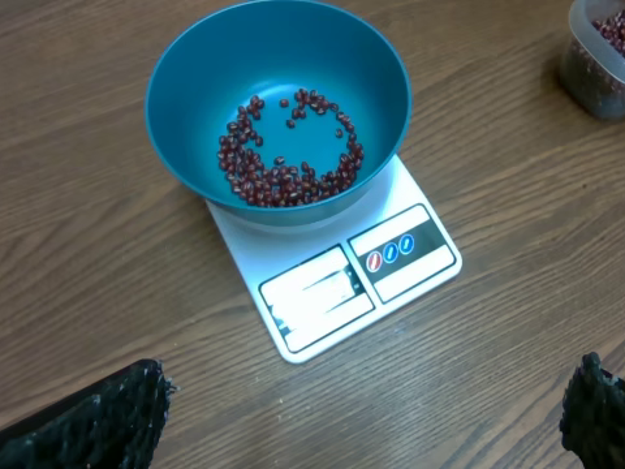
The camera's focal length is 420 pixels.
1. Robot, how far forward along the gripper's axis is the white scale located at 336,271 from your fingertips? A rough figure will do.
0.20 metres
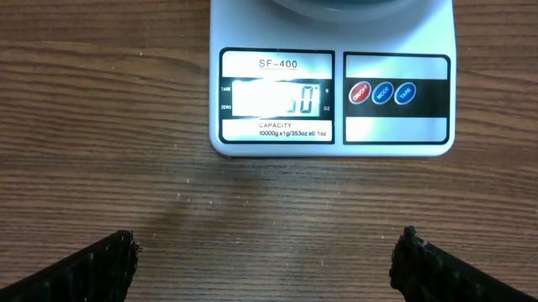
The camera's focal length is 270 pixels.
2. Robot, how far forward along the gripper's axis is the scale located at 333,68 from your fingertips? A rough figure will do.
0.10 metres
